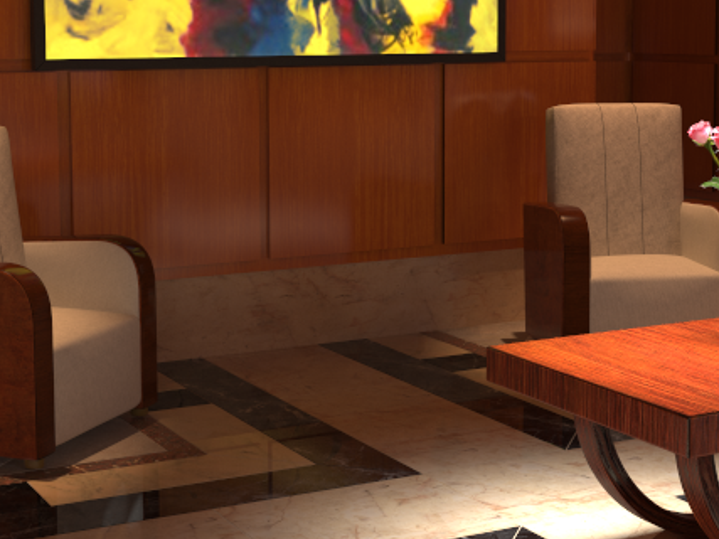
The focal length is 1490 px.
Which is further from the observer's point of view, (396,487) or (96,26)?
(96,26)

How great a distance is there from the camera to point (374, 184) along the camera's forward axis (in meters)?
6.05

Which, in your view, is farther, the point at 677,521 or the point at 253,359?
the point at 253,359

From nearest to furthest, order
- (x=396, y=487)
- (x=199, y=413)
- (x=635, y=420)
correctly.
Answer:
(x=635, y=420) → (x=396, y=487) → (x=199, y=413)

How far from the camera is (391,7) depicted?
19.3 feet

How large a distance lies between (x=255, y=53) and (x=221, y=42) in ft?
0.48

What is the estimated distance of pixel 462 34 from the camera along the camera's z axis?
6.07 m

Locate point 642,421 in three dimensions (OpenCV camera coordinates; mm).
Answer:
(574, 307, 3063)

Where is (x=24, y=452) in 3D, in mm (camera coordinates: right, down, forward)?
(-967, 525, 4347)

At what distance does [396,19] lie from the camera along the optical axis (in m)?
5.91

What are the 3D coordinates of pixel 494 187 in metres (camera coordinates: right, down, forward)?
(0.57, -0.35, 6.32)

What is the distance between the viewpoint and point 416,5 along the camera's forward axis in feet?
19.5

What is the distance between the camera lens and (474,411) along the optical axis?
16.5ft

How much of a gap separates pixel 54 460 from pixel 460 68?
255cm

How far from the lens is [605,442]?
3.49 meters

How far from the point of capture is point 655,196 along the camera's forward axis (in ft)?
19.5

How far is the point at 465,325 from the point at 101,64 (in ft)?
6.53

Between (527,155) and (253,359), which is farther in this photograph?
(527,155)

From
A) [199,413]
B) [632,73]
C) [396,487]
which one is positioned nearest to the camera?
[396,487]

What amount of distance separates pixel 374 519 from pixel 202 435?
0.96 m

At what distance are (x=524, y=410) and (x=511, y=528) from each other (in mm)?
1178

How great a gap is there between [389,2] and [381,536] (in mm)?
2682

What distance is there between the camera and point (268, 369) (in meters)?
5.64
